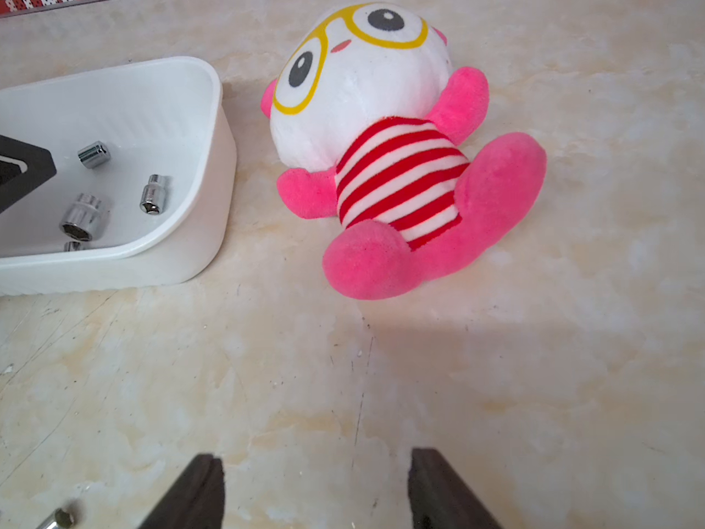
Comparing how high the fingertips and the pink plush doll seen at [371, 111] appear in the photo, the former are lower.
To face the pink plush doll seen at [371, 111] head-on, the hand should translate 3.3 cm to the right and 7.0 cm up.
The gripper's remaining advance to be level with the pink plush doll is 15.7 cm.
